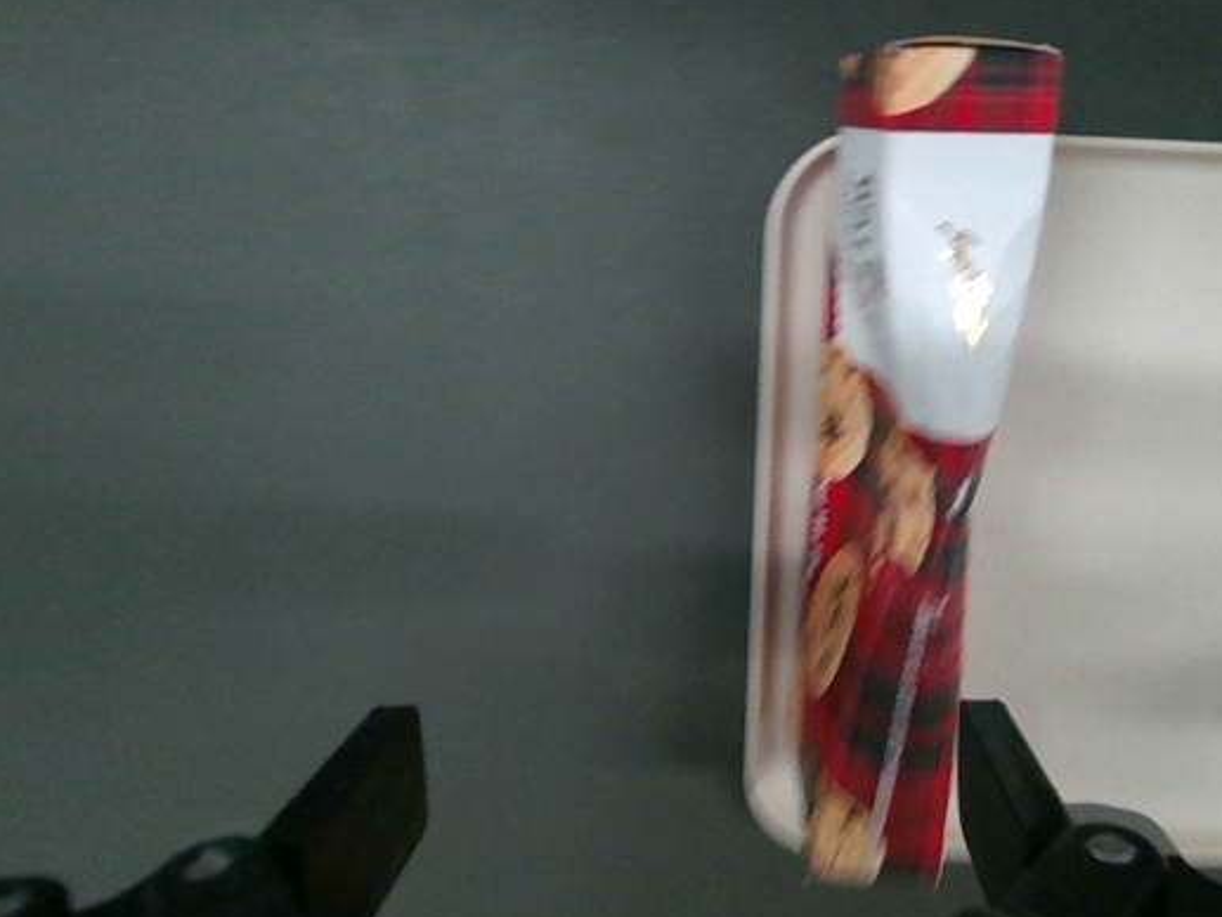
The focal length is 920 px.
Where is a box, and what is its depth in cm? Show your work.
Pixel: (915, 450)
Opposite edges: (861, 885), (956, 39)
Size in pixels = sqrt((956 - 861)**2 + (885 - 39)**2) = 851 px
Real size ~ 23.3 cm
Distance from the camera = focal length * real size / size in pixels = 920 * 23.3 / 851 = 25.2 cm
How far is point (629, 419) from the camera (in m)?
0.324
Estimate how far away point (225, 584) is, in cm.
33.2
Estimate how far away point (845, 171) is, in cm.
23.6
